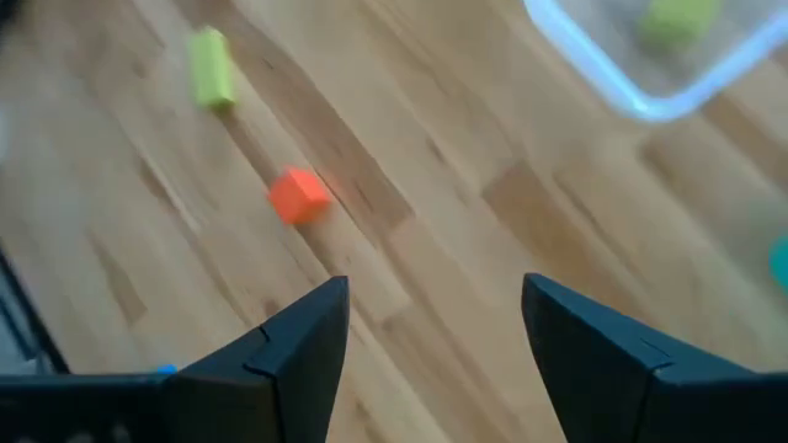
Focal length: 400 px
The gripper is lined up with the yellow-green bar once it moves 17.0 cm left and 6.3 cm up.
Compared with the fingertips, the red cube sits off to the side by 8.5 cm left.
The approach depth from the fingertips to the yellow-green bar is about 26.4 cm.
